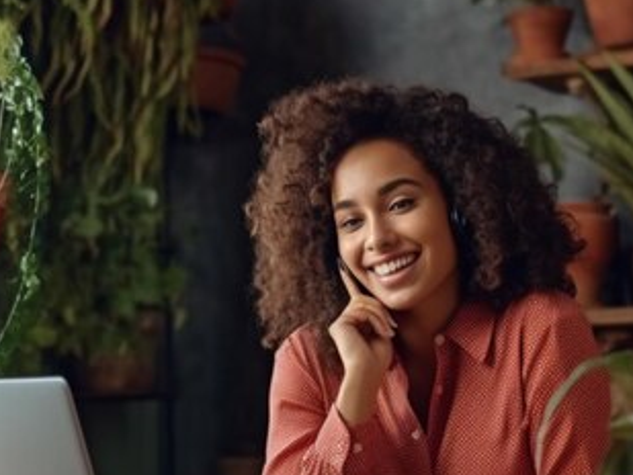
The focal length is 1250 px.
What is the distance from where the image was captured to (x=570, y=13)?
290cm

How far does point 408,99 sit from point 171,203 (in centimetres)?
123

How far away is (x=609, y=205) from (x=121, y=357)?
3.74 ft

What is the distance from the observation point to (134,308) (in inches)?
104

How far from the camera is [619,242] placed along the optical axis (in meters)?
2.89

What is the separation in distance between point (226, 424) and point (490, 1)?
50.9 inches

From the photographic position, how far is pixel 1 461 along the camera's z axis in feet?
3.67

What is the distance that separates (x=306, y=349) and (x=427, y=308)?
21 cm

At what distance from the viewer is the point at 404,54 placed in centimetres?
326

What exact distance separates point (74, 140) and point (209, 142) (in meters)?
0.75

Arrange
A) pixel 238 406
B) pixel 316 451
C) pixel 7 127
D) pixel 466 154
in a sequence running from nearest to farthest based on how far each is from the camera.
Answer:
pixel 316 451 → pixel 466 154 → pixel 7 127 → pixel 238 406

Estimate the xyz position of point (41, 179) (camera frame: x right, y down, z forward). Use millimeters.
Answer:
(-342, -73, 1550)

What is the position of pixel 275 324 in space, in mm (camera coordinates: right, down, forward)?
(-70, 149, 2133)

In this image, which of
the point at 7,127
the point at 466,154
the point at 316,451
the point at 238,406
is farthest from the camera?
the point at 238,406

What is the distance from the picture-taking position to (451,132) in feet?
6.63

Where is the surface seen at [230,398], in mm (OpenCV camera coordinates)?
(-230, 430, 3318)

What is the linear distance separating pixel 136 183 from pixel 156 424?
0.73m

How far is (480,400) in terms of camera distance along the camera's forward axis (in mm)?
1834

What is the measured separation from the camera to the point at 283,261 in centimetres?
213

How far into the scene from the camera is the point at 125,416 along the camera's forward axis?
2988 mm

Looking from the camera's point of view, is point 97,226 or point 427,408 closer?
point 427,408

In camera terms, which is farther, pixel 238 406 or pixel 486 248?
pixel 238 406

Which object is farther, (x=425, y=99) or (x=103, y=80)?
(x=103, y=80)
